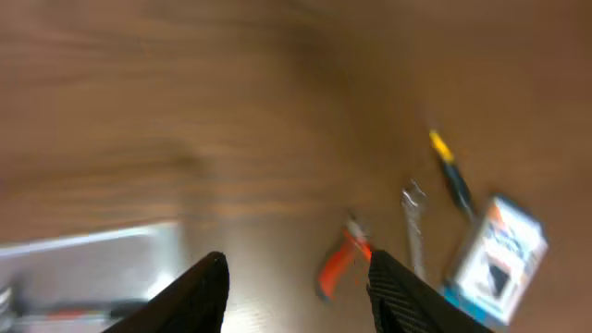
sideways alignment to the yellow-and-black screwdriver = 19.7 centimeters right
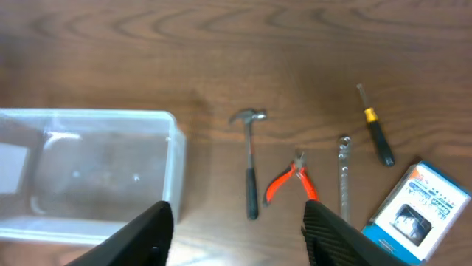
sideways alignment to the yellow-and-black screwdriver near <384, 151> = 24.0 centimeters right
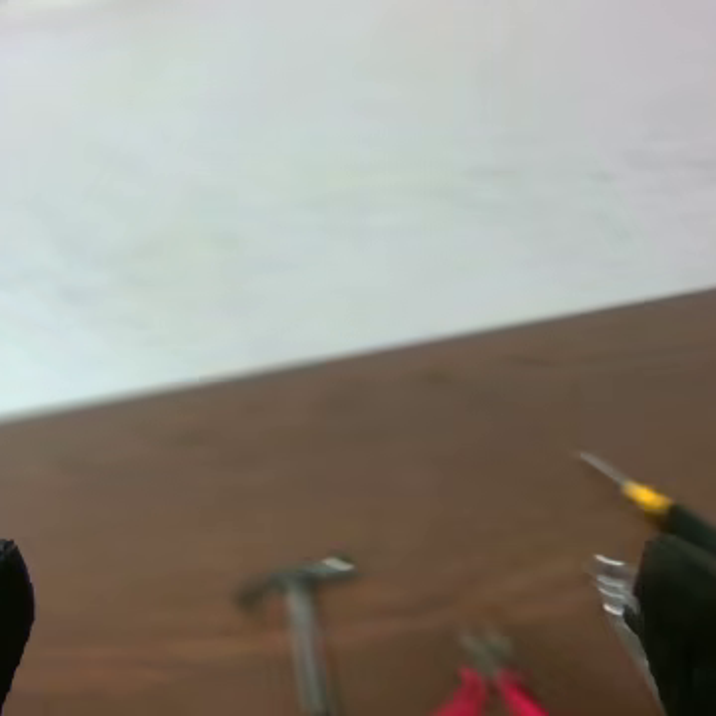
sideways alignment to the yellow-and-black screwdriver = 19.6 centimeters right
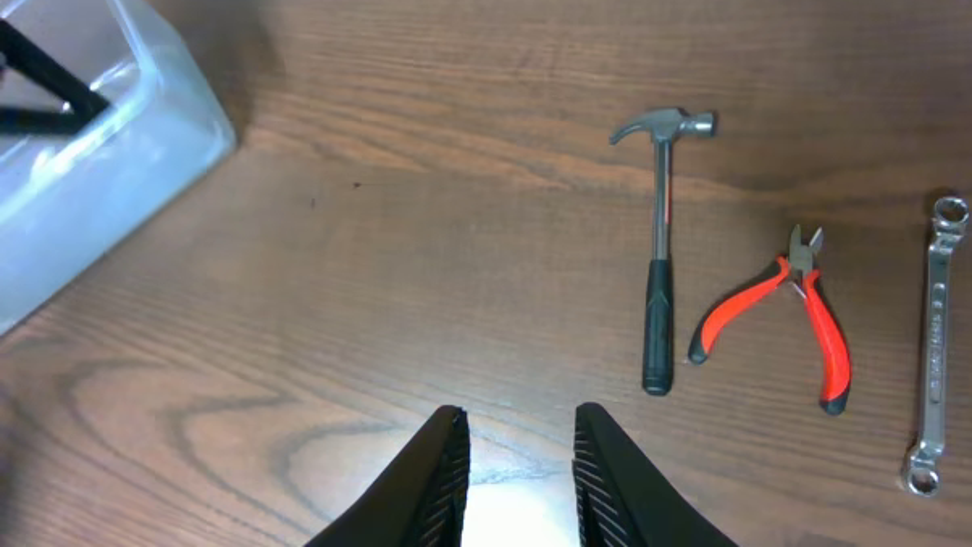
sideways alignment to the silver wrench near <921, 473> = 21.8 centimeters right
